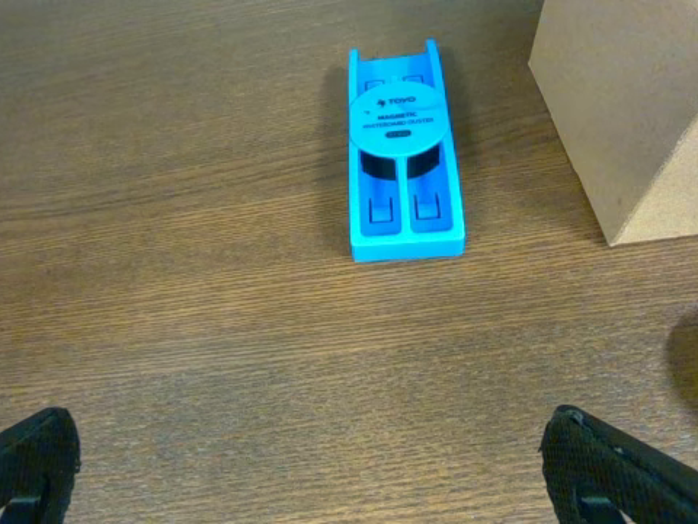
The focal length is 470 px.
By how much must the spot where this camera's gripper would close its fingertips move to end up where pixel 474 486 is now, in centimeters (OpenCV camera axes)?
(5.5, 5.1, 8.6)

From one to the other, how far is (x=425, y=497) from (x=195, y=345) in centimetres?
12.1

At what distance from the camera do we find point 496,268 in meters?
0.23

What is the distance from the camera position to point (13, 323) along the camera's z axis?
0.24m

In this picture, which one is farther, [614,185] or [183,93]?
[183,93]

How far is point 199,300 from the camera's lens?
0.766 ft

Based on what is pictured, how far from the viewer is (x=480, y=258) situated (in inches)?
9.04

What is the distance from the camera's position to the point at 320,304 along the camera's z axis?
225 mm

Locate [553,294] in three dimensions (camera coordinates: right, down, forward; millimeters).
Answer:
(91, 15, 217)

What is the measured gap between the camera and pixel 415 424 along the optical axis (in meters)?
0.19

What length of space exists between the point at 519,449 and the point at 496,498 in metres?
0.02

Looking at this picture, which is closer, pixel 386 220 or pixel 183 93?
pixel 386 220

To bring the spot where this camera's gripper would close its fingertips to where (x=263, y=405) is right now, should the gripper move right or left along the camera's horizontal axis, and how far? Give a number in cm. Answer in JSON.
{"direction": "left", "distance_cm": 2.9}

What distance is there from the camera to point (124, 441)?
0.659 ft

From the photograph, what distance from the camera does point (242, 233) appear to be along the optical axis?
251 millimetres

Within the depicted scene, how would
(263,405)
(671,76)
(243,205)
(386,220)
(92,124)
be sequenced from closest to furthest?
1. (671,76)
2. (263,405)
3. (386,220)
4. (243,205)
5. (92,124)

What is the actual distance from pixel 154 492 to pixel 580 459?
6.74 inches

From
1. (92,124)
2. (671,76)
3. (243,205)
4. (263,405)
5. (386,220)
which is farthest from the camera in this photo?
(92,124)

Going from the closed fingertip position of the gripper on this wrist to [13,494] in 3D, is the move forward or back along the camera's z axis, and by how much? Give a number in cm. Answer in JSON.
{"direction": "back", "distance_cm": 2.3}

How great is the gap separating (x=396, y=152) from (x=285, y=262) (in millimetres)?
78

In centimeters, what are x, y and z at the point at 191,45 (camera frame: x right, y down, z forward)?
(-11.8, -16.1, 34.4)

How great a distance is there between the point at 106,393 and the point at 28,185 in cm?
16.3

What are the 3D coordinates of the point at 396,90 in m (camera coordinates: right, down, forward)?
(0.025, -0.091, 0.254)

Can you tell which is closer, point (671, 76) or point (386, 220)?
point (671, 76)

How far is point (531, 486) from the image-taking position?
179 millimetres

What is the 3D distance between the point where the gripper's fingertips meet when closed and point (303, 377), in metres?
0.12

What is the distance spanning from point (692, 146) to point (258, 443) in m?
0.20
